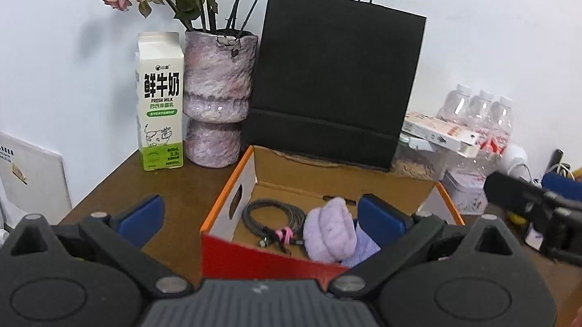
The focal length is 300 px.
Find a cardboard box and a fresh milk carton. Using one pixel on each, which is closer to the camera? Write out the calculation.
Cardboard box: at (266, 173), depth ≈ 50.4 cm
Fresh milk carton: at (160, 59), depth ≈ 45.0 cm
Compare the depths: 45.0 < 50.4
Closer: fresh milk carton
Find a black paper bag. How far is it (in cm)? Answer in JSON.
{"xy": [336, 66], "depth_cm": 45.8}
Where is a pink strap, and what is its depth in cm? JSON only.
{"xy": [284, 235], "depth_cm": 38.1}
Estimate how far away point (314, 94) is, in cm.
47.7
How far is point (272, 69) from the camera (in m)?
0.475
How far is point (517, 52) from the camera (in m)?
0.479
